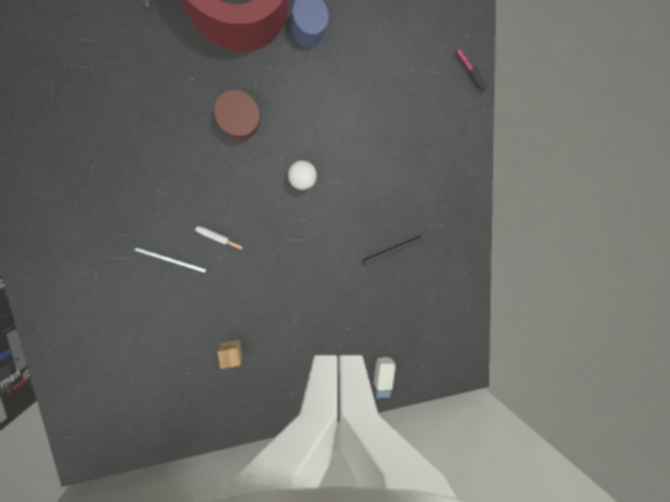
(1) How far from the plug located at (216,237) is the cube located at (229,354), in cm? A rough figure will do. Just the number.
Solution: 13
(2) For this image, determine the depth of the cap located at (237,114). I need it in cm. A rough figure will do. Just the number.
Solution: 29
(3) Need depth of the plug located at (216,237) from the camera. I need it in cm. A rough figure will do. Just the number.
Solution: 32
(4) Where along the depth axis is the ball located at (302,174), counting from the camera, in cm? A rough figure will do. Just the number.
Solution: 30
